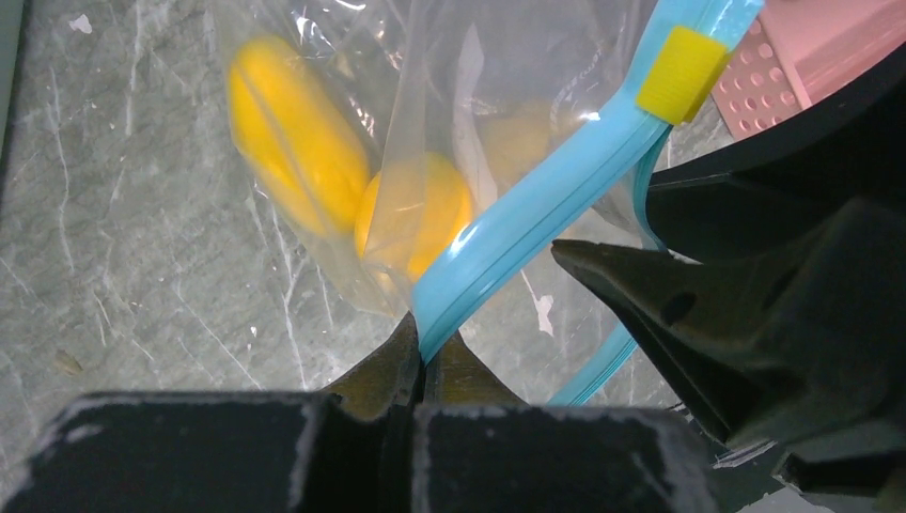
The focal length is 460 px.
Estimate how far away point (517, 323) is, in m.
0.347
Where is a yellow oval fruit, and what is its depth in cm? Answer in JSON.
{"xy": [294, 136], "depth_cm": 27.6}
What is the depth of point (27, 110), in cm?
29.2
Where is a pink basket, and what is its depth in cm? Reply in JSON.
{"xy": [813, 43], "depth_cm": 32.1}
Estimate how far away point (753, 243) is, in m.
0.124
